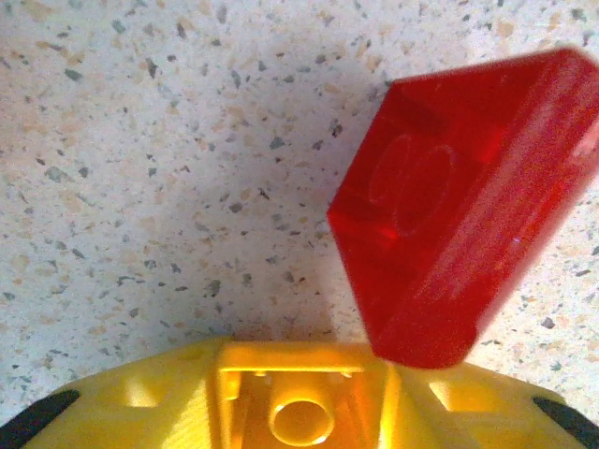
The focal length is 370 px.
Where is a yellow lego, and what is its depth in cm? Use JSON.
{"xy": [219, 393], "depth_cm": 7.7}
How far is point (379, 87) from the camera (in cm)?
7.3
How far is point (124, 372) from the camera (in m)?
0.07
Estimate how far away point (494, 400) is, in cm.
6.3
